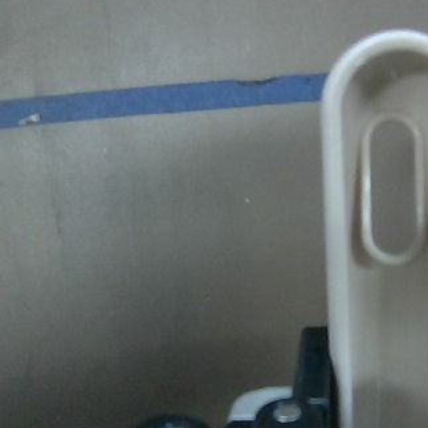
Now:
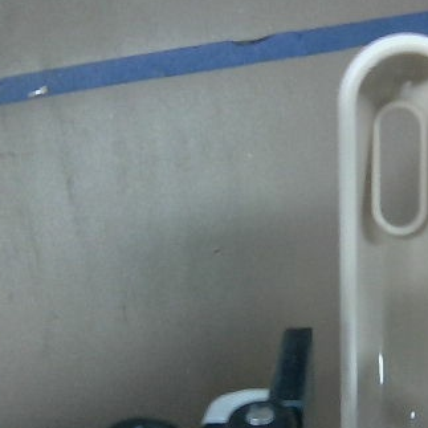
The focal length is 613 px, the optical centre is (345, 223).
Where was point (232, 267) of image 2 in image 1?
[222, 313]
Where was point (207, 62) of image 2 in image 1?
[208, 101]
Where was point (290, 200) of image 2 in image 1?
[285, 250]
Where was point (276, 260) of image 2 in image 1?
[267, 310]
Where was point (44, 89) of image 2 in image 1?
[36, 117]
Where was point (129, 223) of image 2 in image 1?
[118, 261]
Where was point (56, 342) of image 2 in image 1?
[38, 376]
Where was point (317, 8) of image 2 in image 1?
[327, 52]
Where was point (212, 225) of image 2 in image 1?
[204, 270]
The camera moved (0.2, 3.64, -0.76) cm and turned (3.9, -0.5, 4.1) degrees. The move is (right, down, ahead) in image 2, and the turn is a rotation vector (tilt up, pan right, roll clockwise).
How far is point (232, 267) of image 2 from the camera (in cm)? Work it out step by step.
In image 1: (222, 313)
Lens distortion: small
With the camera's turn undone = (222, 313) rotated by (-3.9, 0.5, -4.1) degrees = (234, 364)
Shift in y = 364 - 267 = 97 px
Pixels from centre = 364 - 223 = 141 px
Depth = (focal length * move down - pixels from centre * move ahead) / shift = (613 * 3.64 - 141 * (-0.76)) / 97 = (2231.32 - (-107.16)) / 97 = 2338.48 / 97 = 24.1 cm
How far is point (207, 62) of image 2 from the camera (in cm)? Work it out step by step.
In image 1: (208, 101)
Lens distortion: small
With the camera's turn undone = (208, 101) rotated by (-3.9, 0.5, -4.1) degrees = (208, 154)
Shift in y = 154 - 62 = 92 px
Pixels from centre = 154 - 223 = -69 px
Depth = (focal length * move down - pixels from centre * move ahead) / shift = (613 * 3.64 - (-69) * (-0.76)) / 92 = (2231.32 - 52.44) / 92 = 2178.88 / 92 = 23.7 cm
